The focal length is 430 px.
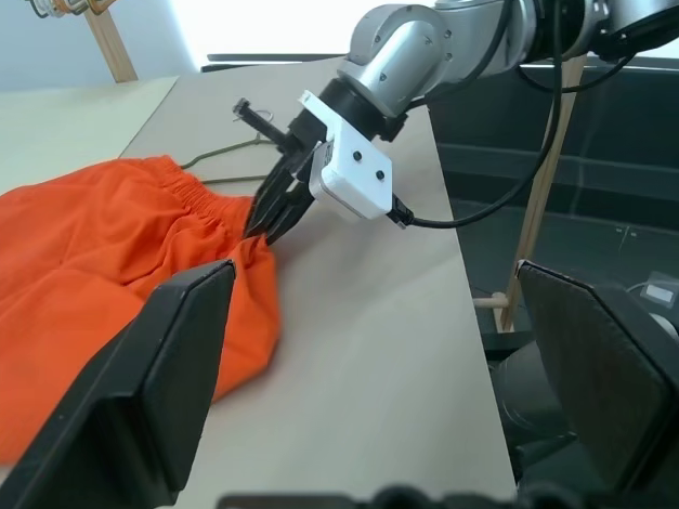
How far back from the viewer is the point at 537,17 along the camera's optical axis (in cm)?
29.4

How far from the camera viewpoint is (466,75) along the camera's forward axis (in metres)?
0.303

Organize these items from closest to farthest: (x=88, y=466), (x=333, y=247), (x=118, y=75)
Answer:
(x=88, y=466) < (x=333, y=247) < (x=118, y=75)

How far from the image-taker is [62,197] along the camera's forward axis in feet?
1.321

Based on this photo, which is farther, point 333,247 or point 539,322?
point 333,247

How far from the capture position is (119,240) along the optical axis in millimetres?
348

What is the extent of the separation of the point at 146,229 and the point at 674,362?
1.170ft

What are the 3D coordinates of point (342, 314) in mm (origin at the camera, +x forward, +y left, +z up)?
(309, -2, -43)

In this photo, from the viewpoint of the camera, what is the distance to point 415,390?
0.263 m

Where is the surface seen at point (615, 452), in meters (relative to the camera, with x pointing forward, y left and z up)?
(0.070, -0.045, -0.033)

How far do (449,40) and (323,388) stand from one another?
0.795ft

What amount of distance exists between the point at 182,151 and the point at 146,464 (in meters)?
0.513

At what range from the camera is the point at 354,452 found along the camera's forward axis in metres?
0.240

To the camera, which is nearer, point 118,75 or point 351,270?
point 351,270

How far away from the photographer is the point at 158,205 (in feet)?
1.241

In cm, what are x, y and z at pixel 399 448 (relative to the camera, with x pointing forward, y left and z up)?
(23.9, -3.3, -10.9)

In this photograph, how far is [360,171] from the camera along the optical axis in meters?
0.252

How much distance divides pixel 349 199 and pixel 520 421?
34.8 cm

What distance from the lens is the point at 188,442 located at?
0.242 feet

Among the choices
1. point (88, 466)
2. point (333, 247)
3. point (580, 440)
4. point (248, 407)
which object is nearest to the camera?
point (88, 466)

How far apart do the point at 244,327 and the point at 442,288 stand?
14.5cm

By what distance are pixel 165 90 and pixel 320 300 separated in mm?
538

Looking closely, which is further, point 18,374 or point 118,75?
point 118,75
